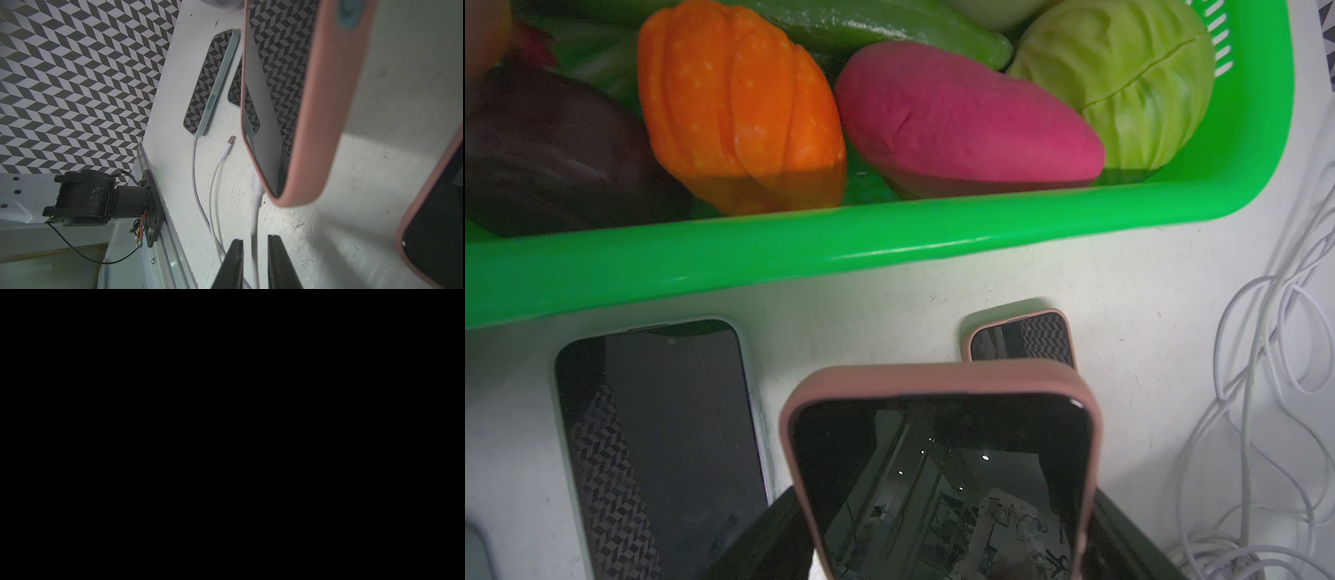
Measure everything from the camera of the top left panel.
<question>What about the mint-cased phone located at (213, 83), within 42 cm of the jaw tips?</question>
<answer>Yes</answer>
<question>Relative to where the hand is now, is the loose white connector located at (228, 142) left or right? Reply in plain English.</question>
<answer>Horizontally, the loose white connector located at (228, 142) is offset from the gripper to the left.</answer>
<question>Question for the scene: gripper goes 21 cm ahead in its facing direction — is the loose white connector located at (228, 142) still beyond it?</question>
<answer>No</answer>
